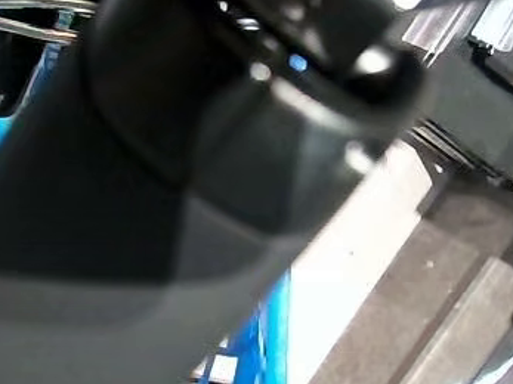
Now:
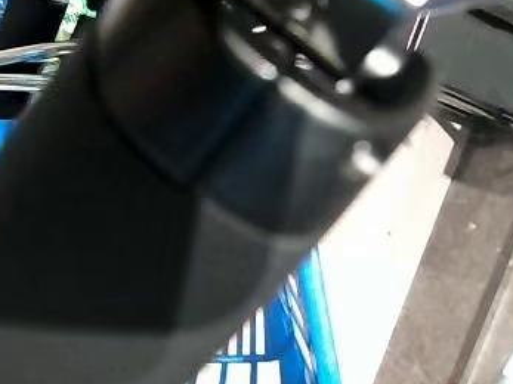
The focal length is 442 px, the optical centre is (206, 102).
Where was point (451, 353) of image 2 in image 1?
[383, 377]
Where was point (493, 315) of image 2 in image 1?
[429, 350]
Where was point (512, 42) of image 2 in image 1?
[507, 101]
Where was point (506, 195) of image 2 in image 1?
[468, 243]
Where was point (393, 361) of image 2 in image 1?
[327, 374]
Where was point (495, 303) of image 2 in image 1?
[434, 340]
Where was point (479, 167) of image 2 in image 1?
[450, 212]
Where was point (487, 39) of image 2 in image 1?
[483, 93]
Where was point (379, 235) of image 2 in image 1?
[342, 252]
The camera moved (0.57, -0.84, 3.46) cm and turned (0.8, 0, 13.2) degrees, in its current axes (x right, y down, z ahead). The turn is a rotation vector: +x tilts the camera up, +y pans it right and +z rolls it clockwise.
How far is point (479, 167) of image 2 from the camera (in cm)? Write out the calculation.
Match in image 1: (450, 212)
Lens distortion: small
Corrected for the turn = (450, 212) rotated by (-0.8, 0, -13.2) degrees = (470, 160)
Disparity in x = 470 - 479 = -9 px, too small to triangulate
Depth: about 74.2 cm
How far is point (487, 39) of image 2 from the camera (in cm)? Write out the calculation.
Match in image 1: (483, 93)
Lens distortion: small
Corrected for the turn = (483, 93) rotated by (-0.8, 0, -13.2) degrees = (474, 36)
Disparity in x = 474 - 487 = -13 px
Pixels from centre = 474 - 206 = 268 px
Depth = (focal length * move right - pixels from centre * move ahead) / disparity = (442 * 0.57 - 268 * 3.46) / (-13) = (251.94 - 927.28) / (-13) = -675.34 / (-13) = 51.9 cm
